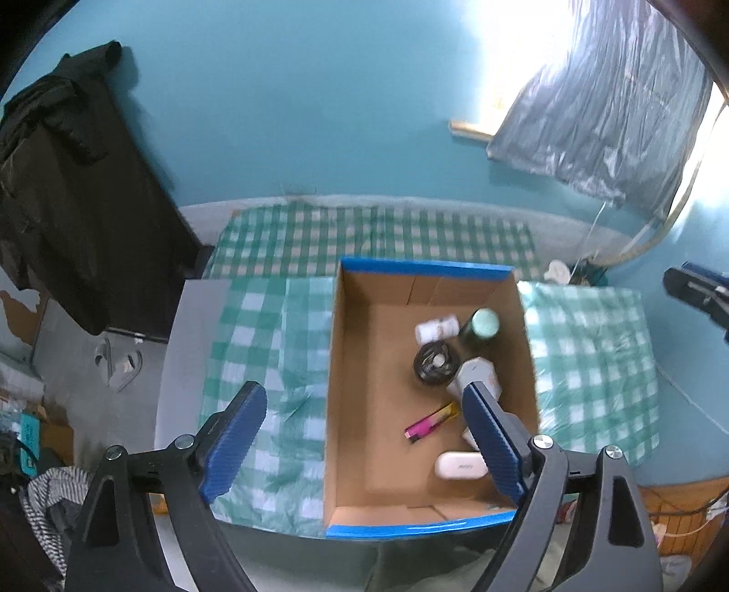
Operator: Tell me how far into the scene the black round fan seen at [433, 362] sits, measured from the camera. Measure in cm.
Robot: 35.7 cm
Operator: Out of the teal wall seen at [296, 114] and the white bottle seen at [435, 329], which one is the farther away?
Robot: the teal wall
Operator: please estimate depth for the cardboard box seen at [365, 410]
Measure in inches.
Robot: 14.1 in
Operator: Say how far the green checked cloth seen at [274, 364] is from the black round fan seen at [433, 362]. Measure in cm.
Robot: 22.4 cm
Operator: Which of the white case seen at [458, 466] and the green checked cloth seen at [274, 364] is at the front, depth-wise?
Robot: the white case
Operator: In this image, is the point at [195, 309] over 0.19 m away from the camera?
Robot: yes
